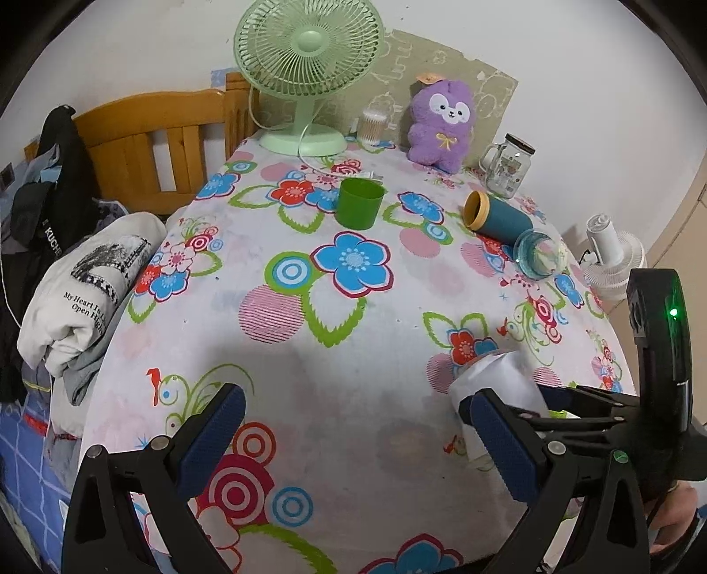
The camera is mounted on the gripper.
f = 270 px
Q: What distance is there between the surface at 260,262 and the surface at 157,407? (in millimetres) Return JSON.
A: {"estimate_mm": 166}
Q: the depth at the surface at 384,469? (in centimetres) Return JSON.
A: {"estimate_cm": 16.6}
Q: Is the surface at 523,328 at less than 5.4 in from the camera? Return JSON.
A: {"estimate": false}
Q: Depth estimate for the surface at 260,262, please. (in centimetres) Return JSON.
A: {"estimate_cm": 25.5}
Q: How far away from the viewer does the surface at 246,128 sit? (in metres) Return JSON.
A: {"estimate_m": 0.470}
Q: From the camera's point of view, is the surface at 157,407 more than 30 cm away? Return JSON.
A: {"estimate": false}
